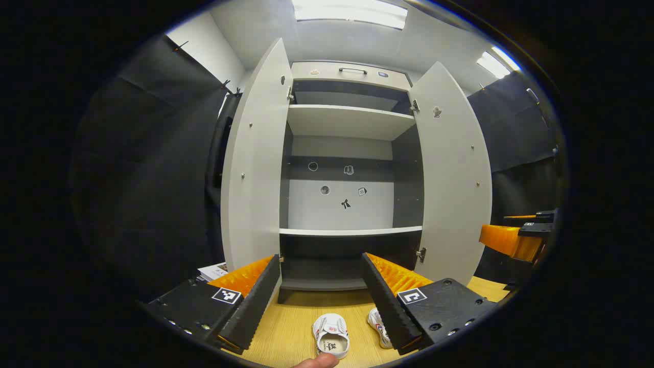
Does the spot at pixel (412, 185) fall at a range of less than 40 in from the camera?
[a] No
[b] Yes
[b]
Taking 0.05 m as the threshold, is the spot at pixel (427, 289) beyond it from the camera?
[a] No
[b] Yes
[b]
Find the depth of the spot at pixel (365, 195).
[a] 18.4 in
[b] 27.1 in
[b]
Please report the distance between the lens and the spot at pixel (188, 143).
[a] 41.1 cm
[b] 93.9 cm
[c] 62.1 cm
[c]
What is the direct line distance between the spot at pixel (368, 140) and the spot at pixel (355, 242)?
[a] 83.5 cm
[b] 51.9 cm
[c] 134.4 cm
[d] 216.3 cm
[b]
